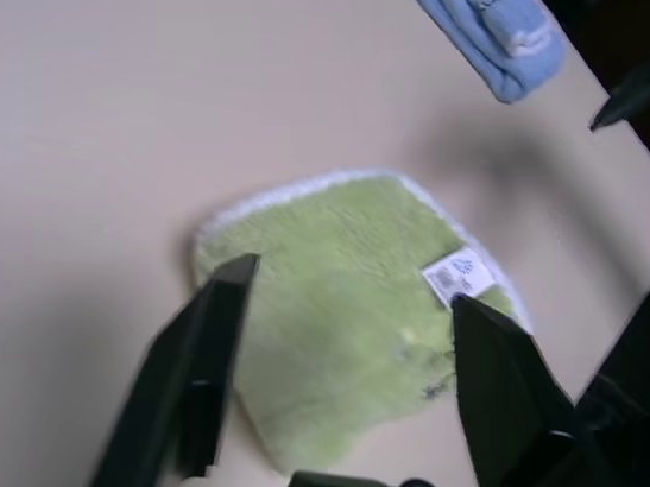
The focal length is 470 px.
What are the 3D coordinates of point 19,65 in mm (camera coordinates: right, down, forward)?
(-148, -86, 231)

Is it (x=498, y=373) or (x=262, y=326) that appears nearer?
(x=498, y=373)

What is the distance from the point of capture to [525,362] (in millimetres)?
94

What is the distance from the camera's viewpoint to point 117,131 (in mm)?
240

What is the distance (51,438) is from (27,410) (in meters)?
0.01

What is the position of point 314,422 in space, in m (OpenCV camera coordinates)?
(-0.005, 0.079, 0.205)

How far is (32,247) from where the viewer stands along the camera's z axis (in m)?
0.20

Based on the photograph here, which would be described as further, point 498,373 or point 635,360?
point 635,360

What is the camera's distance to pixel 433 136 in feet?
1.22

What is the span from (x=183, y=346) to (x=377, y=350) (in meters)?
0.17

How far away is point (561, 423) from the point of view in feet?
0.26

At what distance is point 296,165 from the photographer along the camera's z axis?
288 millimetres

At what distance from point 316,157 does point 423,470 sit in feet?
0.63

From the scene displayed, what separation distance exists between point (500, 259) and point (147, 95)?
0.26 m

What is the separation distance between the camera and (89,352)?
19.1 cm

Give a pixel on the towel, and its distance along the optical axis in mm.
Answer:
(352,307), 242 mm

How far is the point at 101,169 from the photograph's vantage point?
227 mm
